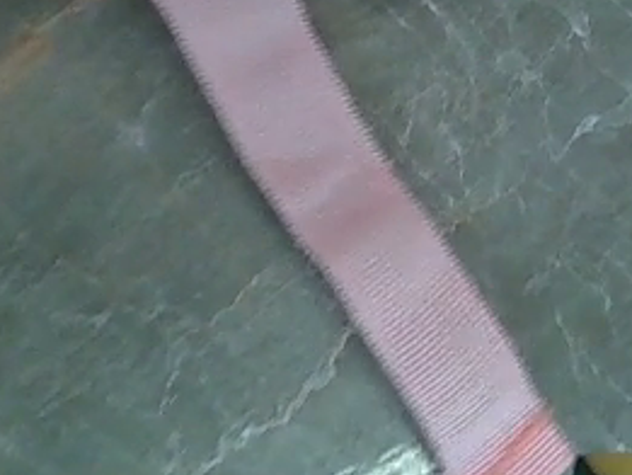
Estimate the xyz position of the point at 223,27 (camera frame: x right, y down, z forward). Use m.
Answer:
(-0.018, -0.041, 0.183)

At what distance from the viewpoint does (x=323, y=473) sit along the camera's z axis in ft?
0.63

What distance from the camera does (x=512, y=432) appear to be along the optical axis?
205 mm

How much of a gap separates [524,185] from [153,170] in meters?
0.08

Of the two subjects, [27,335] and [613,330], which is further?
[613,330]

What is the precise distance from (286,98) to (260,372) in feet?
0.18

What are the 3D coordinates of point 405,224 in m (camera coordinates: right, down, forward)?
(0.018, -0.003, 0.196)

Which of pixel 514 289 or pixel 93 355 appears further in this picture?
pixel 514 289

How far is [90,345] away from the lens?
7.04 inches

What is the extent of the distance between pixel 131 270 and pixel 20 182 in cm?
2.6

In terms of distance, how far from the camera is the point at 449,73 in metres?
0.20

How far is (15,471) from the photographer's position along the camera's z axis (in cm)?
17.6

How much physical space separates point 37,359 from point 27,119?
44 millimetres

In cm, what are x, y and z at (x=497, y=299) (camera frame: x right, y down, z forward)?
(3.8, 1.3, 20.3)

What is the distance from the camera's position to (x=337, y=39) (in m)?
0.19

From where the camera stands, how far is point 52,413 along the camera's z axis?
0.581 ft

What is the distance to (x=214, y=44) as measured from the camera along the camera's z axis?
0.18 m

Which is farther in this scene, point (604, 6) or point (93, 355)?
point (604, 6)

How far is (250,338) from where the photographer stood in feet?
0.61

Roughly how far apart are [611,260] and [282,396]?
0.08 meters
